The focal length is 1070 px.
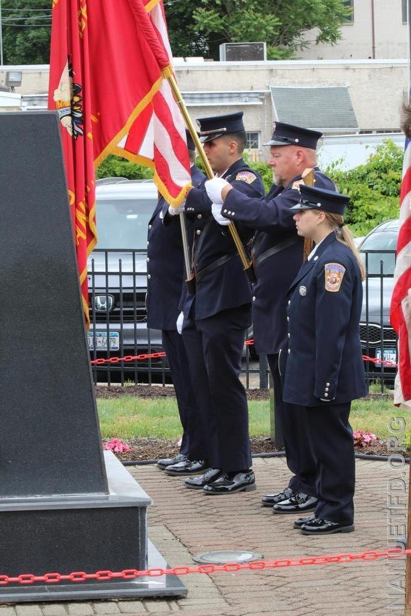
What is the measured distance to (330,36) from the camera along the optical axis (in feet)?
169

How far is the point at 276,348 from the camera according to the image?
6.54 m

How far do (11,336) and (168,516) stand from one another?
6.00 feet

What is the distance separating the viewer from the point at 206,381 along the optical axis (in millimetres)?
7102

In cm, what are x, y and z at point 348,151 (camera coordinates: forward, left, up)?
(2759, -368, 403)

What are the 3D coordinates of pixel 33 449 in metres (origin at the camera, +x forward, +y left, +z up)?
(5.02, 0.80, -0.66)

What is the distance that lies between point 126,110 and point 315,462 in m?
2.34

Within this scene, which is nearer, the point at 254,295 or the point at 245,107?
the point at 254,295

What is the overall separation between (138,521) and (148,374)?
661cm

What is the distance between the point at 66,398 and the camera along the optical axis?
5.07m

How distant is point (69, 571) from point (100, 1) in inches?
123

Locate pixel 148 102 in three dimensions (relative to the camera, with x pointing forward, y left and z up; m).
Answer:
(6.33, 0.34, 1.22)

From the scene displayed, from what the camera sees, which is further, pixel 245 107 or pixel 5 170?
pixel 245 107

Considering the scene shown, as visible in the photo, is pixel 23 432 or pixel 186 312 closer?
pixel 23 432

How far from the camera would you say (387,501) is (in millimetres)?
6434

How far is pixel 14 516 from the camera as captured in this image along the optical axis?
483 centimetres

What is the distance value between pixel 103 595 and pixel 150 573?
283 mm

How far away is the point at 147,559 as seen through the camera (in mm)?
5078

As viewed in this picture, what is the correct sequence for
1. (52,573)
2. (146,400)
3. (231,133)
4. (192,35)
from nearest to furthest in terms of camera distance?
(52,573)
(231,133)
(146,400)
(192,35)

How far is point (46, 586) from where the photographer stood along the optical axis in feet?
15.8

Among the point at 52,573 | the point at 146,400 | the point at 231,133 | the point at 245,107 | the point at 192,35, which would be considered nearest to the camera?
the point at 52,573

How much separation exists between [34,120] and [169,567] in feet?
7.44

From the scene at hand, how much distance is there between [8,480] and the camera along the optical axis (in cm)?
498
